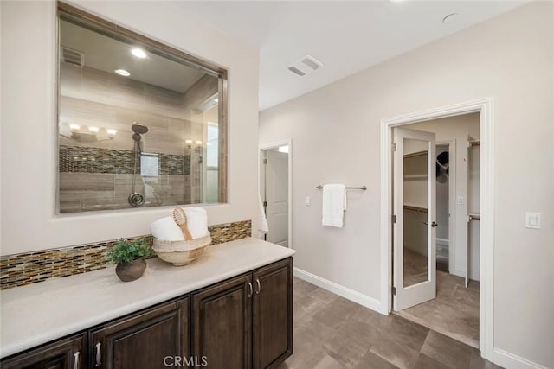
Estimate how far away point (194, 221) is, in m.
1.44
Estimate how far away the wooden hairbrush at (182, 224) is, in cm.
138.4
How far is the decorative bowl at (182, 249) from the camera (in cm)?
131.5
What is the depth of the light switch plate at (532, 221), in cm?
158.7
